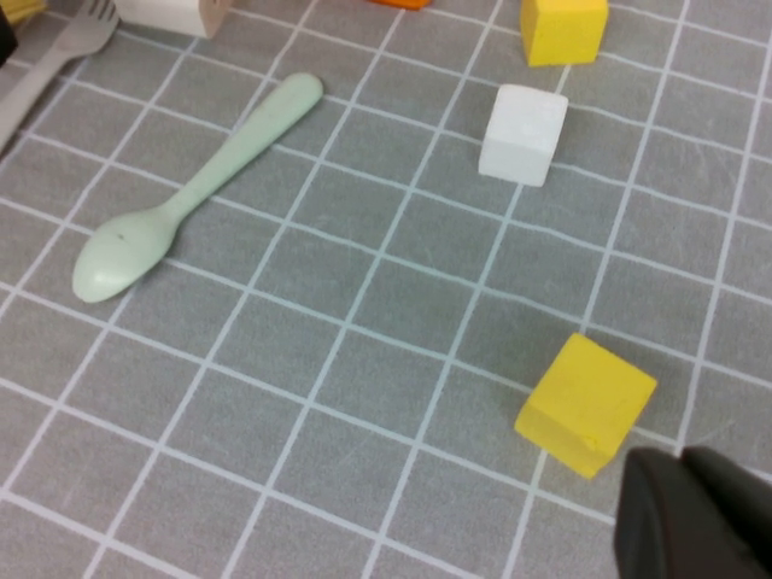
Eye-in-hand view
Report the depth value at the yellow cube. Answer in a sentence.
Seen from the camera, the yellow cube lies at a depth of 263 mm.
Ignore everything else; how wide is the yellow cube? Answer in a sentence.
From the image, the width of the yellow cube is estimated at 34 mm.
